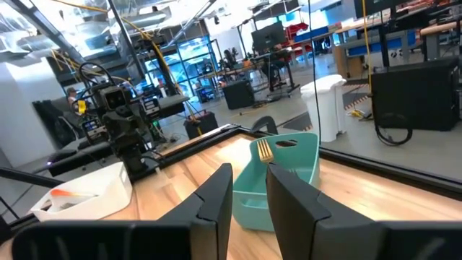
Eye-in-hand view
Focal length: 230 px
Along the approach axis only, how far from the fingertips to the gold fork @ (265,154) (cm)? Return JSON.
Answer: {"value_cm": 33.7}
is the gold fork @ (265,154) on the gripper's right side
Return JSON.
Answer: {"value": true}
